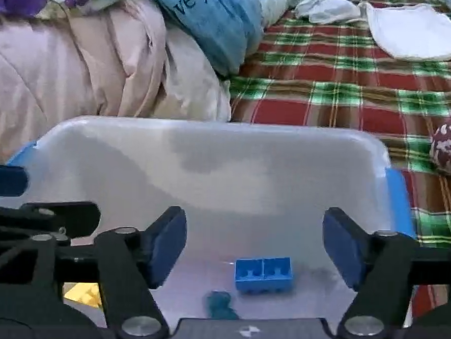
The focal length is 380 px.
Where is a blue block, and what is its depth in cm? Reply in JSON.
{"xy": [263, 275], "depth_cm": 29.9}
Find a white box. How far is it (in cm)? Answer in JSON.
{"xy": [209, 160], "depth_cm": 30.4}
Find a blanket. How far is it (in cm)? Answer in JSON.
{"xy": [362, 89], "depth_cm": 64.8}
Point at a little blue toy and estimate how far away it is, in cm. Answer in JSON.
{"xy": [221, 306], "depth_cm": 28.6}
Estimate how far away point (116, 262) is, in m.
0.077
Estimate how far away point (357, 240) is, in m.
0.095
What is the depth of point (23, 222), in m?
0.120
